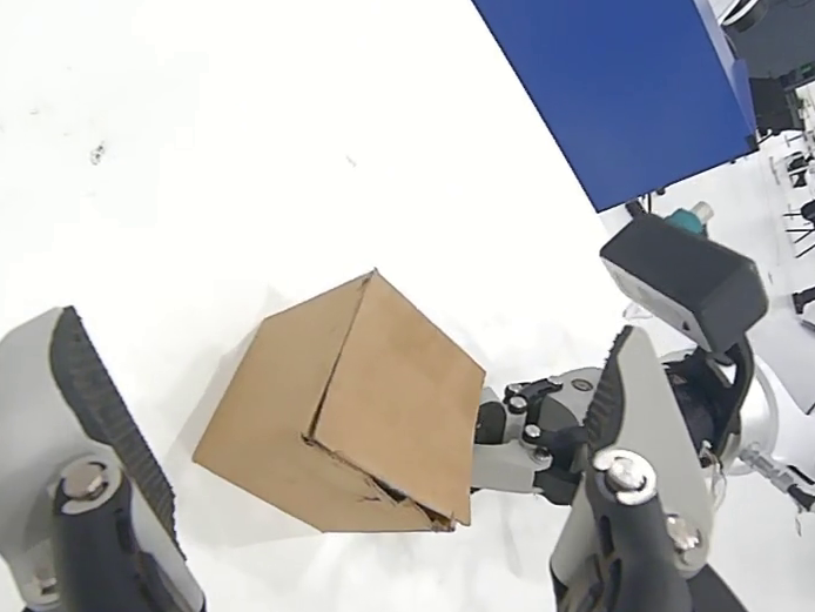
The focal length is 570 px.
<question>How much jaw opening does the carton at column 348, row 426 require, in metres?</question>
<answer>0.117 m</answer>
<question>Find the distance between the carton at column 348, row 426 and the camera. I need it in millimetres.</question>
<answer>200 mm</answer>
